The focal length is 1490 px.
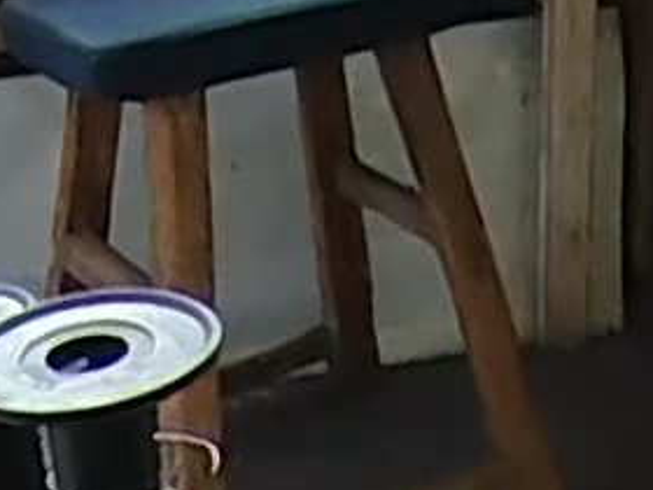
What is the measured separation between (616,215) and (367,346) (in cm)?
26.1

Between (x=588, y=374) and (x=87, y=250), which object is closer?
(x=87, y=250)

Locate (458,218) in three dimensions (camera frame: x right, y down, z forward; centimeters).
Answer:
(9.7, -2.0, 112.1)

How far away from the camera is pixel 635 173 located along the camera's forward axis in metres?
1.387

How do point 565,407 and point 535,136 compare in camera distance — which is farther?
point 565,407

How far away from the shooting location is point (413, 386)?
4.669ft

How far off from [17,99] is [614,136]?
0.526 meters

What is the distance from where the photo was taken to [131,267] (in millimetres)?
1172

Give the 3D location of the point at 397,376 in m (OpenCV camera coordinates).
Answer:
(0.067, 0.125, 1.422)

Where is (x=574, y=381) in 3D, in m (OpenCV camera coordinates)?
(0.247, 0.137, 1.513)

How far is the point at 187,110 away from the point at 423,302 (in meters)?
0.462

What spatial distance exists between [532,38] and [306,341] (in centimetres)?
35.5

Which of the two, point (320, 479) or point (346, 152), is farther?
point (320, 479)

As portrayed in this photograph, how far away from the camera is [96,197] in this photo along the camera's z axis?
1141 mm

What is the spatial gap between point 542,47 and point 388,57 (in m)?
0.259

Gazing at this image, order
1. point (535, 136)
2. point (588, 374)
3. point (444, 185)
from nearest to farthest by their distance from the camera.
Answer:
1. point (444, 185)
2. point (535, 136)
3. point (588, 374)

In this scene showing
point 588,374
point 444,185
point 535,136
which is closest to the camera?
point 444,185

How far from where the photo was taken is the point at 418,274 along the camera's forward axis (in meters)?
1.363

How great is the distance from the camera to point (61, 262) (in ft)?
3.873

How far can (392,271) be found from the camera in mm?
1384

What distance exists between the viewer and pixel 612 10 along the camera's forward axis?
1.234 m

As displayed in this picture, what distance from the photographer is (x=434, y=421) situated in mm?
1428

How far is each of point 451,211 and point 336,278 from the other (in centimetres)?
24.5
